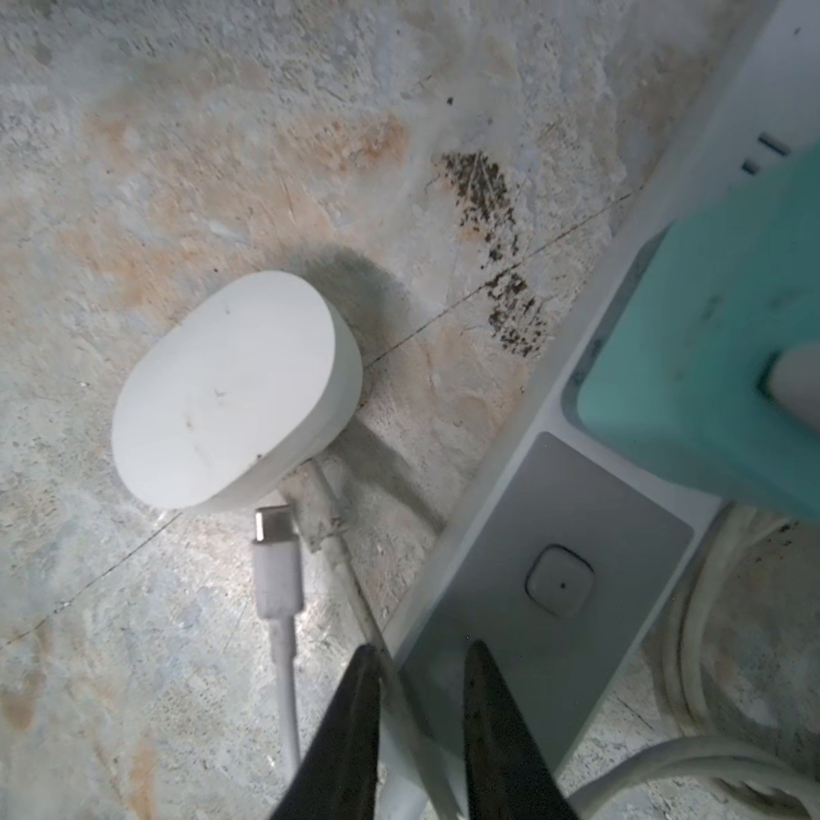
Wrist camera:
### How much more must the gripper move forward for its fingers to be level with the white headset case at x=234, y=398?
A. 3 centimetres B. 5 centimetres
A

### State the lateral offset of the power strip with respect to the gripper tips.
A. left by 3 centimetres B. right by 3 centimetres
B

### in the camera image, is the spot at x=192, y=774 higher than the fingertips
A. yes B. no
B

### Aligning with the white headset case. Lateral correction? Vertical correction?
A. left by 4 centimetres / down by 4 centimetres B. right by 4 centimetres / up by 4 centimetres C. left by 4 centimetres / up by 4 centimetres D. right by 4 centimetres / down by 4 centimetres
C

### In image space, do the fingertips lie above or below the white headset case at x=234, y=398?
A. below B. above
A

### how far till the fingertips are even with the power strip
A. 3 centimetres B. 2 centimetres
B

